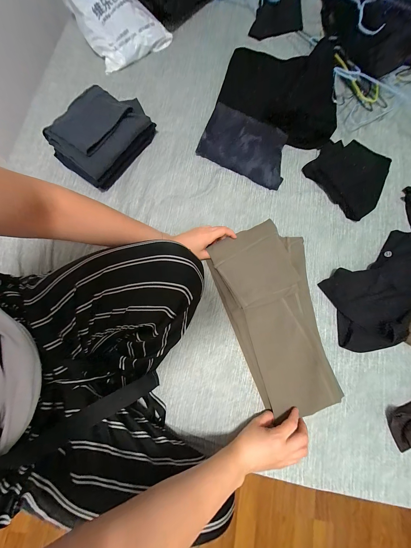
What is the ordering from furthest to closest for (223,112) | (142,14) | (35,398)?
(142,14) > (223,112) > (35,398)

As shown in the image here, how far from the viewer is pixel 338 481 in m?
0.389

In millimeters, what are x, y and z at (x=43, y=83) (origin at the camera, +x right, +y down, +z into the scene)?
(-519, -612, 669)

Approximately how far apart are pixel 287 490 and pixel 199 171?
121.7 cm

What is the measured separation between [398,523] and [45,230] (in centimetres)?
134.7

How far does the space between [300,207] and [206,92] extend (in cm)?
44.5

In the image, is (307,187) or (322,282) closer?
(322,282)

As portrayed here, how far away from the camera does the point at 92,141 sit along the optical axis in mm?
462

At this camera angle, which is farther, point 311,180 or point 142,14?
point 142,14

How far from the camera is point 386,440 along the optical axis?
1.306 feet

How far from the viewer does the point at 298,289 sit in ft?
1.475

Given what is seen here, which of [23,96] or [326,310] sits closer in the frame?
[326,310]

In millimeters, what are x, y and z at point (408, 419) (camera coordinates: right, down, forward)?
(380, 273, 391)

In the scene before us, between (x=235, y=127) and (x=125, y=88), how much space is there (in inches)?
15.67

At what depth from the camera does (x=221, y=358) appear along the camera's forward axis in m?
0.444

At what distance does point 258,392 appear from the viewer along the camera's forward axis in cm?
42.7

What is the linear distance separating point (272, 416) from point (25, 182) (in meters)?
0.546

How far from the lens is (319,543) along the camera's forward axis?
73.5cm

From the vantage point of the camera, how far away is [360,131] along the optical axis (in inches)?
21.89

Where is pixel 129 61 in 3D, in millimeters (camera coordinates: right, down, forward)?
(-229, -641, 629)

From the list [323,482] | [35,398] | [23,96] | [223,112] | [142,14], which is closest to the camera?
[35,398]

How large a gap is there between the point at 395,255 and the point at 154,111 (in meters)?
0.732

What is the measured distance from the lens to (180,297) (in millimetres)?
320
